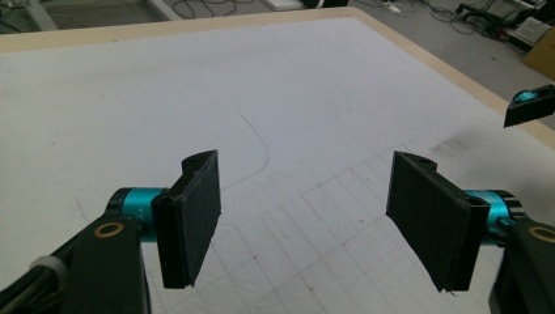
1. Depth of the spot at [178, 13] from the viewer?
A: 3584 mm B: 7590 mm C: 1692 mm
C
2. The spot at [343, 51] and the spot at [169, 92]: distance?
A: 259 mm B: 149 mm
A
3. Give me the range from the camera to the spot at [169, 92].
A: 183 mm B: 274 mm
B
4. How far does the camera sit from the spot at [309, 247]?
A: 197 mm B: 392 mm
A
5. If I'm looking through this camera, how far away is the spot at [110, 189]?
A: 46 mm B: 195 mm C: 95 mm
B
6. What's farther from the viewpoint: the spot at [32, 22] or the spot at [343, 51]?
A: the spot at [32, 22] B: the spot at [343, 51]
A
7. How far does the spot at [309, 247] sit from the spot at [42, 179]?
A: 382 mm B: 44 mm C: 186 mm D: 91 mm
C
